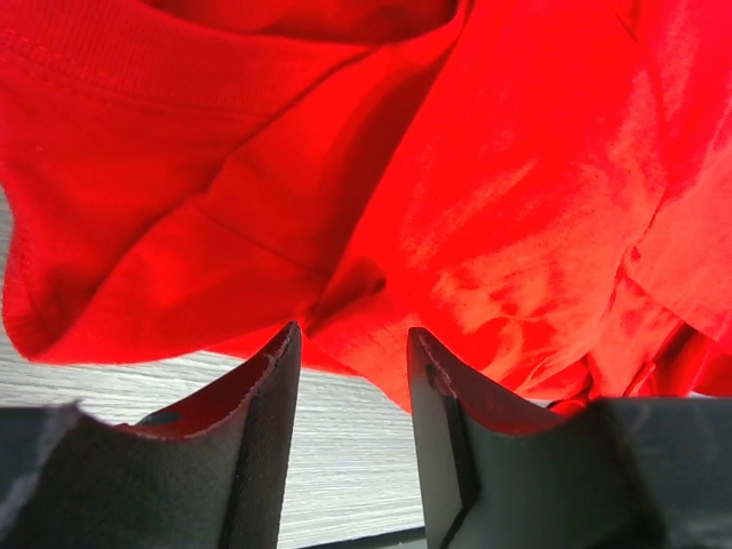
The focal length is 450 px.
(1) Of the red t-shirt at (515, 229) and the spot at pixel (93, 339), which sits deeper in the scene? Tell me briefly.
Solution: It would be the red t-shirt at (515, 229).
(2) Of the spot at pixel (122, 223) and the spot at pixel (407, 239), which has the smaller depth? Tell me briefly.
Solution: That's the spot at pixel (122, 223).
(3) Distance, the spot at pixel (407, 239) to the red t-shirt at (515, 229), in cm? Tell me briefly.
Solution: About 4.5 centimeters.
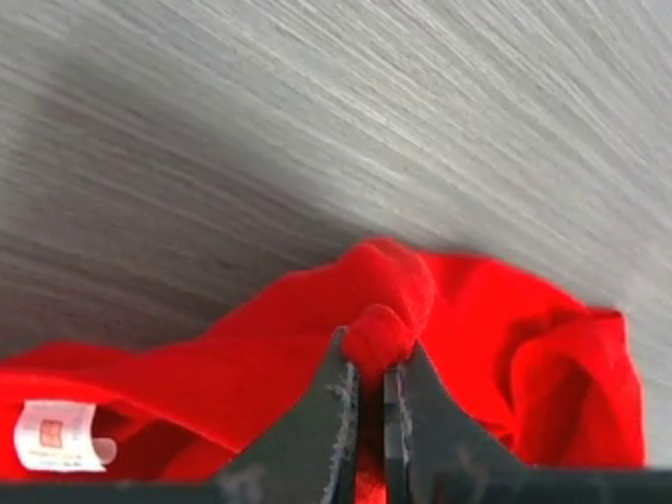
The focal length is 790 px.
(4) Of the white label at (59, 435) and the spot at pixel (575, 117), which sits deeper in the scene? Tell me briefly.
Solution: It would be the spot at pixel (575, 117).
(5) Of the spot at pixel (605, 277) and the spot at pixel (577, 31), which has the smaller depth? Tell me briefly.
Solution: That's the spot at pixel (577, 31).
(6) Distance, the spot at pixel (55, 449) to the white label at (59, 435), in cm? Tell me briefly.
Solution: About 0.5 centimeters.
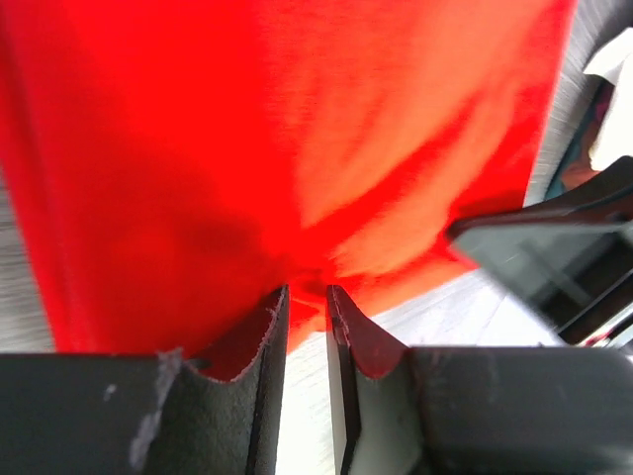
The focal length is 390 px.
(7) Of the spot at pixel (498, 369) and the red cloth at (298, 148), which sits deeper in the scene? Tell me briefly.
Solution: It would be the red cloth at (298, 148).
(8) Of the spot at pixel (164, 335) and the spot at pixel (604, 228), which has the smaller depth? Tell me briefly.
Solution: That's the spot at pixel (164, 335).
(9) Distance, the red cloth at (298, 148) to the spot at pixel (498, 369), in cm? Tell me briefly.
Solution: About 10.3 centimeters.
